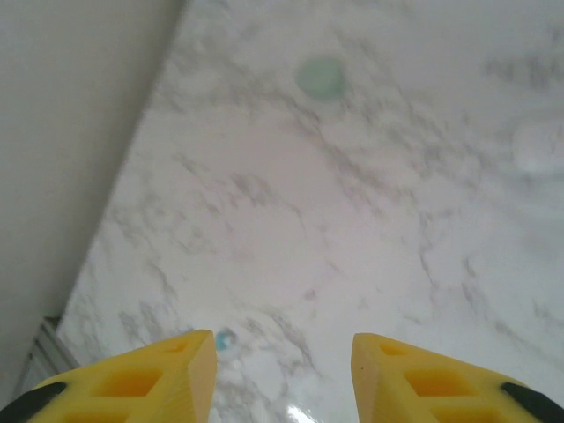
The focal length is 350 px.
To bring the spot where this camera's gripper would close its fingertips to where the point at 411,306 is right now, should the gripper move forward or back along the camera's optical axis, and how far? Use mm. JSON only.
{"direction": "forward", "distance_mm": 210}

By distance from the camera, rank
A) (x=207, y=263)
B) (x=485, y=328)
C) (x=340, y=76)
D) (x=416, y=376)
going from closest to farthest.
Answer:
1. (x=416, y=376)
2. (x=485, y=328)
3. (x=340, y=76)
4. (x=207, y=263)

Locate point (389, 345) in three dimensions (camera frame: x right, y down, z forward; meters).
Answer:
(0.025, 0.031, 0.080)

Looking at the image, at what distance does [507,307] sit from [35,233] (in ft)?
2.332

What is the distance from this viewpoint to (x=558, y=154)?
253 millimetres

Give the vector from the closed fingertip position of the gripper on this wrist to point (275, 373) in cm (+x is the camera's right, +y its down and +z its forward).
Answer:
(-0.7, 13.1, 26.9)

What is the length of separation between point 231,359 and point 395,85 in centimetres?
35.4

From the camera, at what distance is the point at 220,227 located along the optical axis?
0.460 metres

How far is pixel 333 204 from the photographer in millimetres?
373

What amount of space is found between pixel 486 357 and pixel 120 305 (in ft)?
1.632

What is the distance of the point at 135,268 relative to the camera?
545 millimetres

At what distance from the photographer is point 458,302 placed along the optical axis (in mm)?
284

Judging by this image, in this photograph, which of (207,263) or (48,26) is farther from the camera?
(48,26)

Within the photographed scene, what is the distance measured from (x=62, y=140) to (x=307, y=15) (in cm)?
47.0

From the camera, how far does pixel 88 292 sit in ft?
1.982

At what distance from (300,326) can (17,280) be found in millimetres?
554

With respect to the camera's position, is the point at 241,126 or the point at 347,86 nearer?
the point at 347,86

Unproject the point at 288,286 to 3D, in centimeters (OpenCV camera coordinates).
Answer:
(0.7, 7.9, 37.9)

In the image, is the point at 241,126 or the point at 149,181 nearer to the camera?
the point at 241,126

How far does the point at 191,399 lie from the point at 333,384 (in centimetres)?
28.8

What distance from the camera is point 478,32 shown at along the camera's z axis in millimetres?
329

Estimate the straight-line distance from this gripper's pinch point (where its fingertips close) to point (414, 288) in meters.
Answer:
0.244

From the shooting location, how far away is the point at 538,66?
293 millimetres

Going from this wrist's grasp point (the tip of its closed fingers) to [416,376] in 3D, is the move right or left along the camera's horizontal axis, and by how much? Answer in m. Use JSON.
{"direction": "right", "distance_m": 0.026}

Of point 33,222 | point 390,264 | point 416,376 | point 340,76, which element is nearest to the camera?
point 416,376

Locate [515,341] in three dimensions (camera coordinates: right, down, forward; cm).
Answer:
(17.4, 9.5, 25.6)

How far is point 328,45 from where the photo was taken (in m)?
0.433
